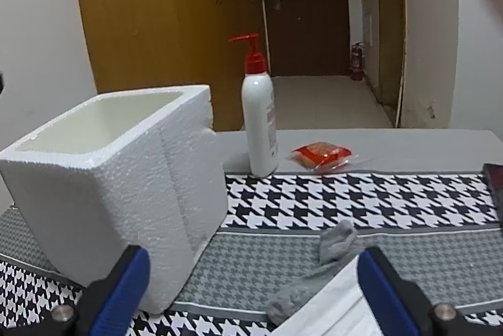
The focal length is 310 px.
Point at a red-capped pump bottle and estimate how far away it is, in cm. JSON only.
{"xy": [260, 126], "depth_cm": 41.1}
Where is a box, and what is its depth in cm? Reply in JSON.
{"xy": [121, 186], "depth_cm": 19.7}
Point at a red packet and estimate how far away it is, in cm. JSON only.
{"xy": [320, 156], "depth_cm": 44.2}
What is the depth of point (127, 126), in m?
0.352
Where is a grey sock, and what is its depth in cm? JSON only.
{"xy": [333, 242], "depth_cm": 28.3}
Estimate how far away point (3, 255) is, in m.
0.333
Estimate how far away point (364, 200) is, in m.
0.376
